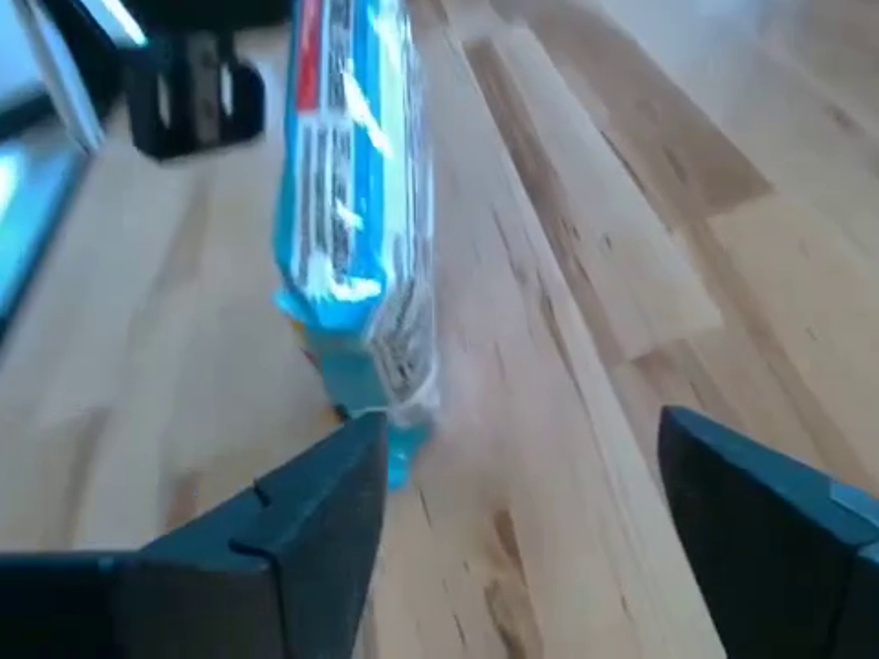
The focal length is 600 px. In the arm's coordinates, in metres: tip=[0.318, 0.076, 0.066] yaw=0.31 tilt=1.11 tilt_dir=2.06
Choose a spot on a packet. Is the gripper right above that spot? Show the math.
Packet: pixel (356, 202)
Where the gripper would land: (609, 574)
Error right in the picture ≈ -0.034 m
Error up in the picture ≈ 0.061 m
Picture right, in the arm's axes = (cos(yaw), sin(yaw)) = (cos(0.31), sin(0.31)) = (0.952, 0.305)
Picture up, in the arm's axes = (-sin(yaw), cos(yaw)) = (-0.305, 0.952)
Move = error right × picture right + error up × picture up = -0.034 × (0.952, 0.305) + 0.061 × (-0.305, 0.952) = (-0.051, 0.048) m
New position = tip + move = (0.318, 0.076) + (-0.051, 0.048) = (0.267, 0.124) m
Length of the move = √((-0.051)² + 0.048²) = 0.070 m
Lined up (within 0.02 m)? 0.070 ≥ 0.02, so no
